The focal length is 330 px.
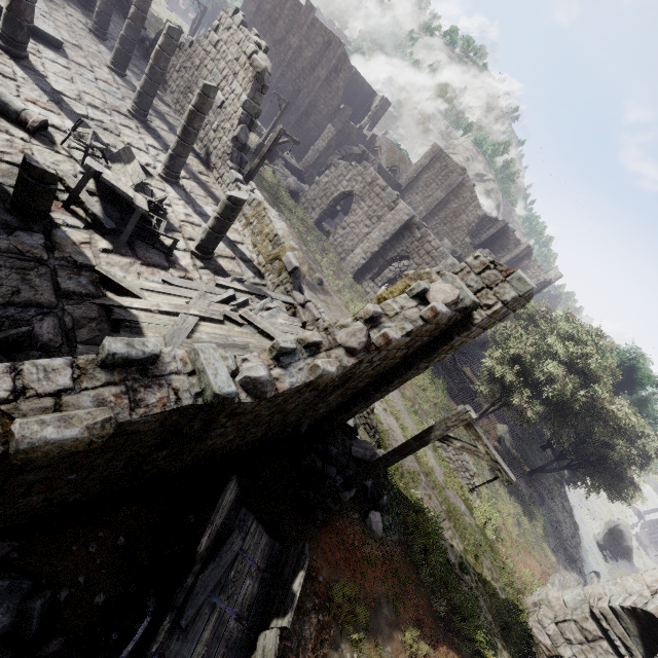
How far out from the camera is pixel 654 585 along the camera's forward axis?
409 inches

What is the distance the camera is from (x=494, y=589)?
11.4 m

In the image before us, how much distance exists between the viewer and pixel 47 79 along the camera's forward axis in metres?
9.99

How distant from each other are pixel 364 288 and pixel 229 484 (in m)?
18.6

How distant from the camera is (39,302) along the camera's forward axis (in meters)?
5.60

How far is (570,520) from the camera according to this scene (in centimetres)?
2800

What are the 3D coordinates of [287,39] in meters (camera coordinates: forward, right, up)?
(36.38, -4.60, 32.00)

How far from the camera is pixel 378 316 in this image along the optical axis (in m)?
6.11

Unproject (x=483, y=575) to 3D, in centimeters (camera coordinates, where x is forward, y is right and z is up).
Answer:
(1156, 544, -865)

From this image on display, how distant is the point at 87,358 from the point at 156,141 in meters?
12.2

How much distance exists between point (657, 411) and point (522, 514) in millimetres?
20818

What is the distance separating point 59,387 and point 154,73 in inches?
517

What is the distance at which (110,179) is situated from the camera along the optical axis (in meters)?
7.67

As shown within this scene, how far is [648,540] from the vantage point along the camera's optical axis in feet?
186

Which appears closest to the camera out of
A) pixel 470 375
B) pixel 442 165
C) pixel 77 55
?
pixel 77 55

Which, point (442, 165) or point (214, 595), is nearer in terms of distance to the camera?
point (214, 595)

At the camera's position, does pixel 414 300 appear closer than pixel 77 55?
Yes

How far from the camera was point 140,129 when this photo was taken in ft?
39.4

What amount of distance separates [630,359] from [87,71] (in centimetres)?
4247

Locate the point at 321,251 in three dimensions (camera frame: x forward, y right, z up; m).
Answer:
(22.95, -0.54, 5.42)

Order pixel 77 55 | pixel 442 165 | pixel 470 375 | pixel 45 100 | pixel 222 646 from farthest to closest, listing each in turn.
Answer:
pixel 442 165 > pixel 470 375 > pixel 77 55 > pixel 45 100 > pixel 222 646

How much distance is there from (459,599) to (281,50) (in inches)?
1916

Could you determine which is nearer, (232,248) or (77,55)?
(232,248)
